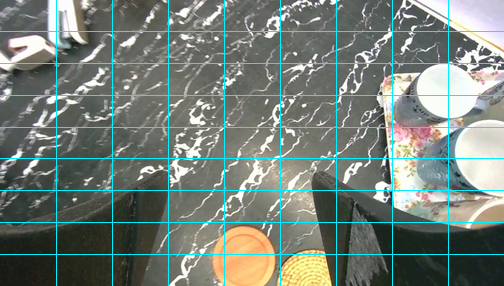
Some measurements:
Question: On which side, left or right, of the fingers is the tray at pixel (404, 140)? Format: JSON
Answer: {"result": "right"}

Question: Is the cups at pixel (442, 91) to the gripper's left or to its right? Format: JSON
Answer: {"result": "right"}

